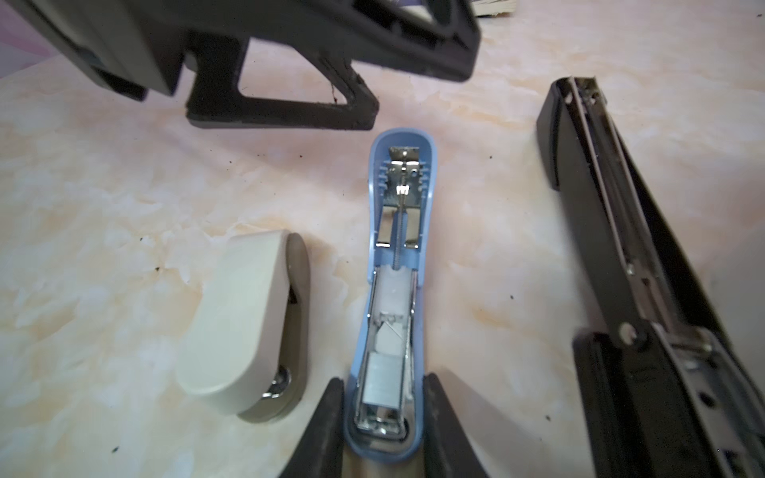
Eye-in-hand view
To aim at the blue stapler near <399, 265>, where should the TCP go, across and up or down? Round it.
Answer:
Just 1 centimetre to the right and 3 centimetres up.
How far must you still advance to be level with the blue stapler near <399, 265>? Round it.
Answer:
Approx. 3 centimetres.
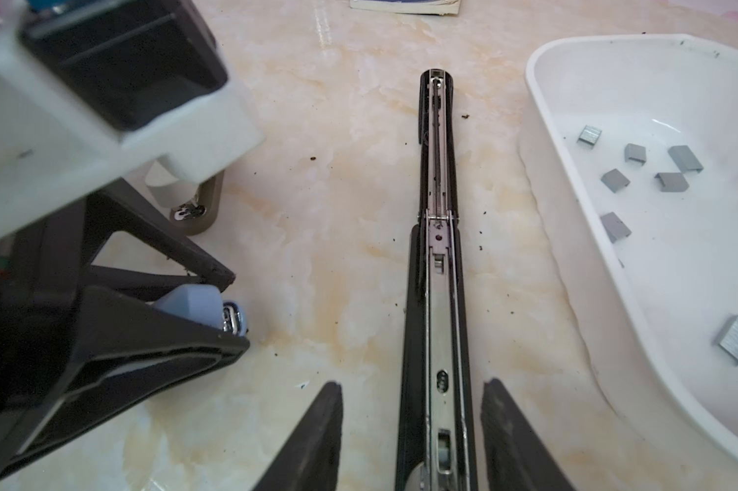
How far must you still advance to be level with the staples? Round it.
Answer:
Approx. 16 centimetres.
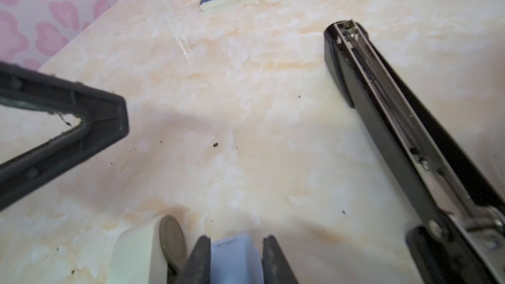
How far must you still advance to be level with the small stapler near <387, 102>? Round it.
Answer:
Approx. 5 centimetres.
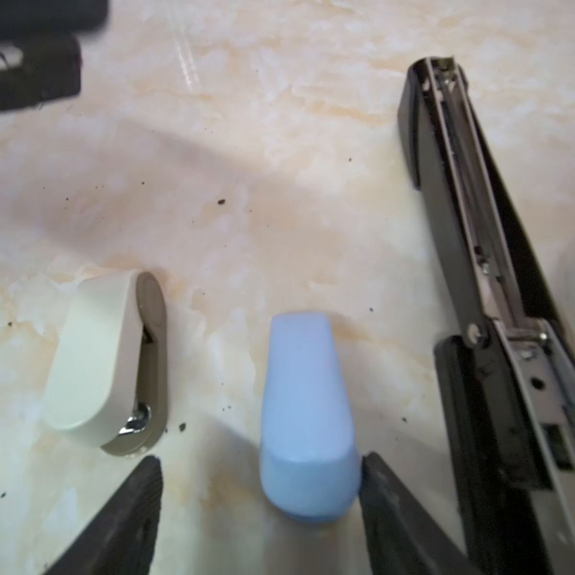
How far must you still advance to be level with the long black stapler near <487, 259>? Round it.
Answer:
Approx. 4 centimetres.
